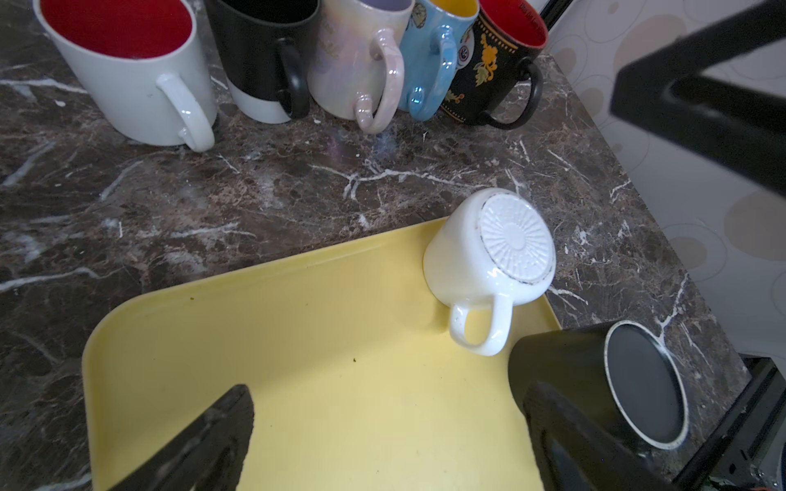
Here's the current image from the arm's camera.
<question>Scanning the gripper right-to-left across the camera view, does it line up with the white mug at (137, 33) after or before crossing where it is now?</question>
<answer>After</answer>
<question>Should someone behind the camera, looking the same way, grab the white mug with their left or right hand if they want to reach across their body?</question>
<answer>Right</answer>
